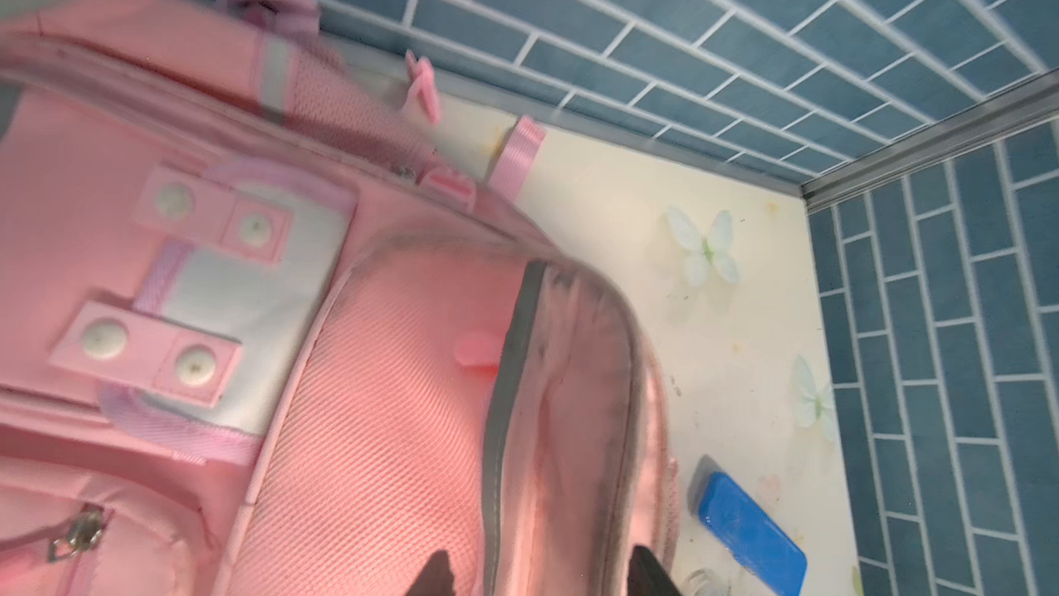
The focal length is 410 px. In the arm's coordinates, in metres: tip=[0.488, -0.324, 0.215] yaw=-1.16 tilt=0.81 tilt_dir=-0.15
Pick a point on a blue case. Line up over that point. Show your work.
Blue case: at (730, 513)
Going straight down, the gripper lands at: (411, 490)
Error right in the picture ≈ 0.312 m
Error up in the picture ≈ -0.053 m
Picture right, in the arm's axes = (cos(yaw), sin(yaw)) = (cos(-1.16), sin(-1.16)) = (0.399, -0.917)
Picture up, in the arm's axes = (-sin(yaw), cos(yaw)) = (0.917, 0.399)
Move = error right × picture right + error up × picture up = 0.312 × (0.399, -0.917) + (-0.053) × (0.917, 0.399) = (0.076, -0.307) m
Goal = tip + move = (0.488, -0.324) + (0.076, -0.307) = (0.564, -0.631) m
Length of the move = √(0.076² + (-0.307)²) = 0.316 m
Lined up before moving (within 0.02 m)? 0.316 ≥ 0.02, so no
